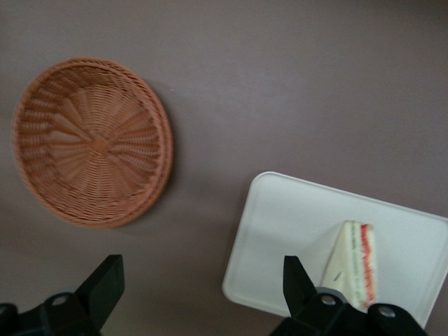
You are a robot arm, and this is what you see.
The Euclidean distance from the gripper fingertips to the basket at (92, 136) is 0.43 m.
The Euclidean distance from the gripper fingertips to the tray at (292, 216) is 0.36 m.
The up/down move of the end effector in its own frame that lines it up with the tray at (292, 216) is 0.09 m down.
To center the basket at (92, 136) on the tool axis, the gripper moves 0.23 m left and 0.06 m up.
